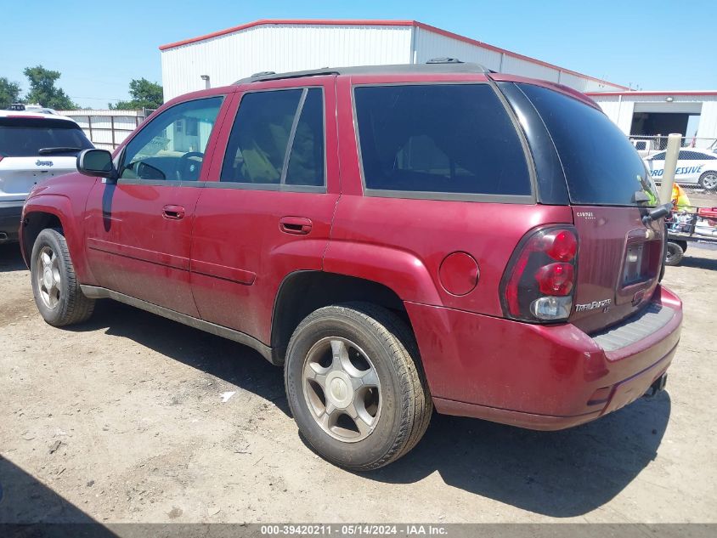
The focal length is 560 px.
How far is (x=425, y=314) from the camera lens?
98.0 inches

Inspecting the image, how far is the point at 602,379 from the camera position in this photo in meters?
2.33

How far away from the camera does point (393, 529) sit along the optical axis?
250 centimetres

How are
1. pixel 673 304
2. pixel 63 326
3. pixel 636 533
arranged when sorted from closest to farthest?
pixel 636 533 → pixel 673 304 → pixel 63 326

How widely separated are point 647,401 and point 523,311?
221cm

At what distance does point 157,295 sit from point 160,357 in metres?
0.71

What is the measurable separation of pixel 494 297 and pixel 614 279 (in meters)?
0.66

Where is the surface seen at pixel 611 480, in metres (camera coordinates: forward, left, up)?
(2.92, -1.32, -1.10)

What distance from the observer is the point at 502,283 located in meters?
2.29

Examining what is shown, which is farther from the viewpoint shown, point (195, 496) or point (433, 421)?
point (433, 421)

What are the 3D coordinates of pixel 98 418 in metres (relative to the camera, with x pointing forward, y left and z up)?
(3.38, 1.57, -0.90)

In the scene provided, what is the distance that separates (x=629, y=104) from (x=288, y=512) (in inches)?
1349

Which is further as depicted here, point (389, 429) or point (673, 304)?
point (673, 304)

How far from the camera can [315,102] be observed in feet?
10.3

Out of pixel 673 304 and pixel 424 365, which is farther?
pixel 673 304

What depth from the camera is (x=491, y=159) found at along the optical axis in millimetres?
2467

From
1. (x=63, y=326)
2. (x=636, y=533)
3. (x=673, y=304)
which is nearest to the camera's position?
(x=636, y=533)

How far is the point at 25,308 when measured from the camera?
5.42m

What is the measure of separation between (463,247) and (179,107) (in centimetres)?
258

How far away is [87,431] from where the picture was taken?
3235mm

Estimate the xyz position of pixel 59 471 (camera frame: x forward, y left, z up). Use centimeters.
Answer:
(286, 152, -103)

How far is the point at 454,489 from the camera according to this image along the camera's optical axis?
2.81 metres

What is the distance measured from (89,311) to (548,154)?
409 centimetres
